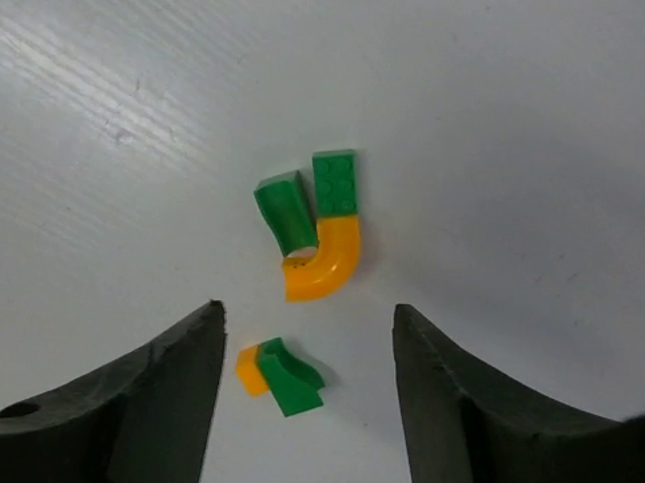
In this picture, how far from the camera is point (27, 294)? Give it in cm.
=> 23.6 cm.
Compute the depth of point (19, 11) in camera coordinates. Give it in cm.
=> 19.4 cm.
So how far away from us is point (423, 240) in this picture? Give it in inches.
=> 8.5 in.
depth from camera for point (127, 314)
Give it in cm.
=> 23.7 cm.
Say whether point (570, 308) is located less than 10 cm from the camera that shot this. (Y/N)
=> N.
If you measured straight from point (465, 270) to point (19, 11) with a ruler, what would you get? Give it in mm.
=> 200 mm.
